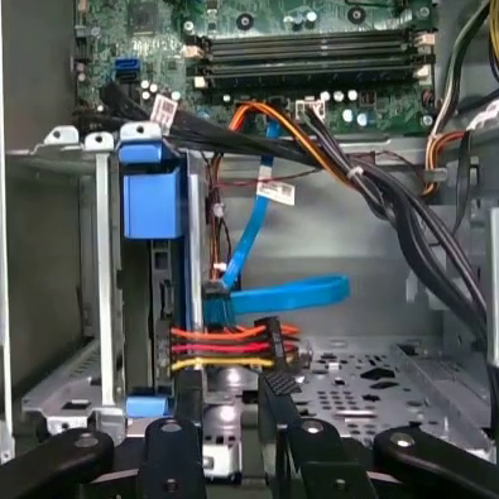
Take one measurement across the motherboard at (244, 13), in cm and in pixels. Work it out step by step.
Actual size ≈ 24.4 cm
Edge pixels: (77, 13), (433, 13)
Apparent size = 433 - 77 = 356 px
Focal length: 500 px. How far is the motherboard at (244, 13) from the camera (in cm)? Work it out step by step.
Depth = focal length × actual size / apparent size = 500 × 24.4 / 356 = 34.3 cm
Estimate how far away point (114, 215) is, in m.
0.22
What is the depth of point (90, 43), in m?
0.35
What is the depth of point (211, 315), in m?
0.23
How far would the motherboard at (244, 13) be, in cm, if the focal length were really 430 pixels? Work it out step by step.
Depth = focal length × actual size / apparent size = 430 × 24.4 / 356 = 29.5 cm
